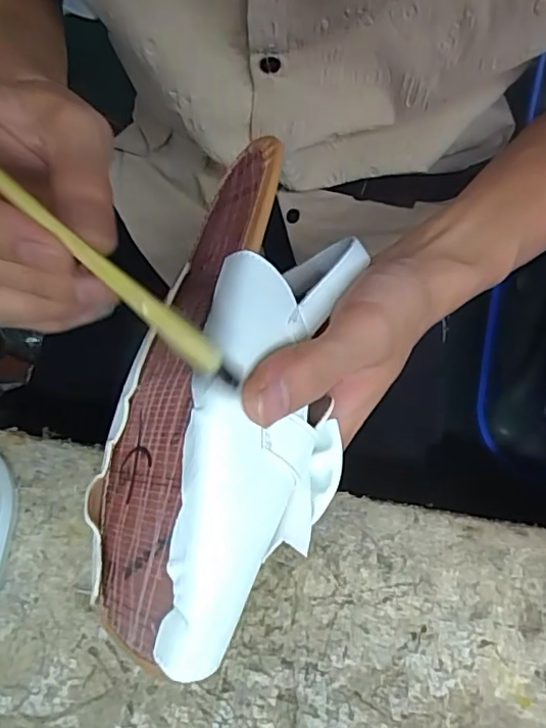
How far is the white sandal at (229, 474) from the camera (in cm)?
24.4
